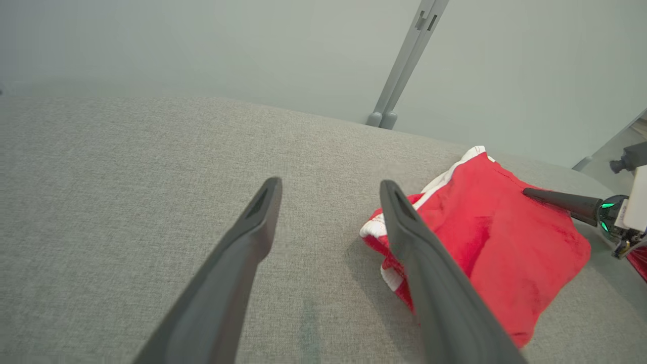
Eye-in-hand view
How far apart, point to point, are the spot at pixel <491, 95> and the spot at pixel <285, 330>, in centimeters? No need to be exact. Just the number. 79
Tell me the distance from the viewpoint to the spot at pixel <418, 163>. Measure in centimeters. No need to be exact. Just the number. 32
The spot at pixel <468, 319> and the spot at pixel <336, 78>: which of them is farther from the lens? spot at pixel <336, 78>
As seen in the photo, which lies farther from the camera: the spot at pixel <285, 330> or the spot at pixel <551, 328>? spot at pixel <551, 328>
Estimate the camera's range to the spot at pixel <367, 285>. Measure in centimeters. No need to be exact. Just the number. 18
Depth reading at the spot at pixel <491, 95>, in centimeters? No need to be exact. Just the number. 68
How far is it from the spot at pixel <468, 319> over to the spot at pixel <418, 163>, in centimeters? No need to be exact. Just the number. 28
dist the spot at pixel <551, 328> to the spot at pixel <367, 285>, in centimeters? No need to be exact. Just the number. 17
